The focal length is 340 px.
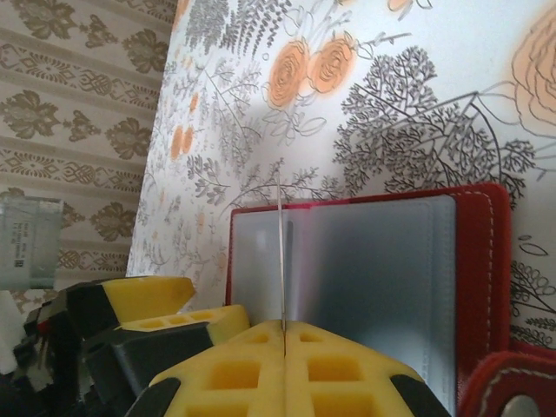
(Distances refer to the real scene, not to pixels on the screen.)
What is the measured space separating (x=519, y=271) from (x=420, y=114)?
6.0cm

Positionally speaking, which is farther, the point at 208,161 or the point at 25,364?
the point at 208,161

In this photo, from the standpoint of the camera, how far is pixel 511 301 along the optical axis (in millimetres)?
88

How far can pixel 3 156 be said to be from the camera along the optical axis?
472 millimetres

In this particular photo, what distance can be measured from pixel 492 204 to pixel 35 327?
219 mm

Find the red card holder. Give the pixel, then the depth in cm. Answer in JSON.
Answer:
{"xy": [473, 261], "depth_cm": 9.1}

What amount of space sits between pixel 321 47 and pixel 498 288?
0.461 ft

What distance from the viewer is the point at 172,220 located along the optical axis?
0.352 meters

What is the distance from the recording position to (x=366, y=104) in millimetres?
143

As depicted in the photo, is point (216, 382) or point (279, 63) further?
point (279, 63)

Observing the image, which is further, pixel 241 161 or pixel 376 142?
pixel 241 161

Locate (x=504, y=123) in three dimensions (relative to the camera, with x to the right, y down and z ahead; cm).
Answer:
(6.4, -2.4, 9.6)

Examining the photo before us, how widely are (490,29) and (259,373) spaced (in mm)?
117

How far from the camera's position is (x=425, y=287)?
0.101m

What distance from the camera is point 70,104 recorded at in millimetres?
501

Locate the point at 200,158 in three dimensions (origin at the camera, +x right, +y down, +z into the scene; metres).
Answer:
(-0.073, -0.045, 0.307)

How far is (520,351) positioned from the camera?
8.5cm

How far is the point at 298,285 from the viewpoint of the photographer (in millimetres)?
151
